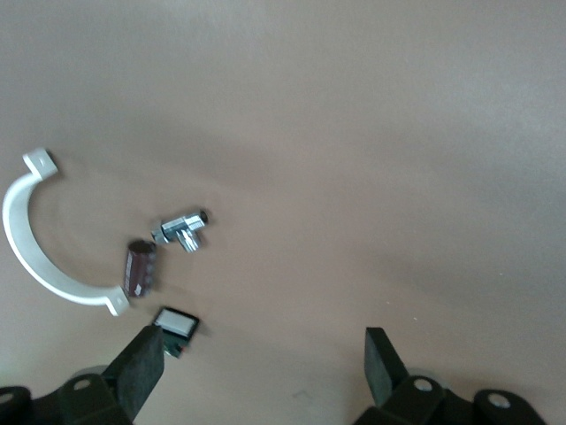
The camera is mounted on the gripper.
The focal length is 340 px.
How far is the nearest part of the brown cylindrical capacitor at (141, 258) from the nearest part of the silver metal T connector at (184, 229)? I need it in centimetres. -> 1.8 cm
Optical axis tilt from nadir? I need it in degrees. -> 23 deg
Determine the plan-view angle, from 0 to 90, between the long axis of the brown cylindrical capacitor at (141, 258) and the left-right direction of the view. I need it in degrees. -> 77 deg
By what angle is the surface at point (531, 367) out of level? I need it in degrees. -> 0 deg
